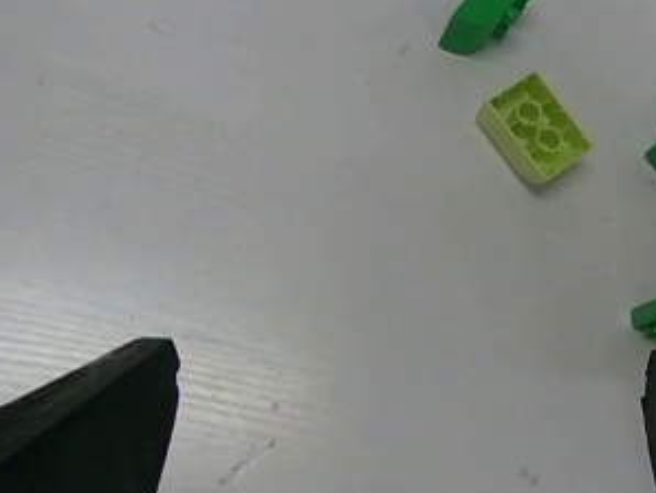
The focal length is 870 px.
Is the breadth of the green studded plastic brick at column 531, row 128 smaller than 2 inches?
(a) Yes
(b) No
a
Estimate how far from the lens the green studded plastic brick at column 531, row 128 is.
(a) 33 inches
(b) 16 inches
b
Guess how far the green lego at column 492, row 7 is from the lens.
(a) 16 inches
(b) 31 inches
a
